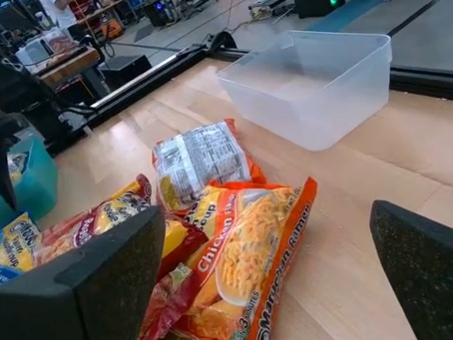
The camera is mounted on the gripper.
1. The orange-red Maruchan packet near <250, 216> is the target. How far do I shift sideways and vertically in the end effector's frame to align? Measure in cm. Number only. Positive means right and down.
0.1, 6.0
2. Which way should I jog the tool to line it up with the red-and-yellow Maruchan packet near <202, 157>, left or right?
left
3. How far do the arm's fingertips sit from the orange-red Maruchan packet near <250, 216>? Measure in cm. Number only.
12.6
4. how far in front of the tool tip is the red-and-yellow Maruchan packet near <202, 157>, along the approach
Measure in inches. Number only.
8.8
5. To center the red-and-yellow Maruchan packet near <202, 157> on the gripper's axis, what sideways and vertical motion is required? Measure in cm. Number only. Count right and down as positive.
-4.4, 5.4
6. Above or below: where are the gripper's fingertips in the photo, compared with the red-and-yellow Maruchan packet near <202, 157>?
below
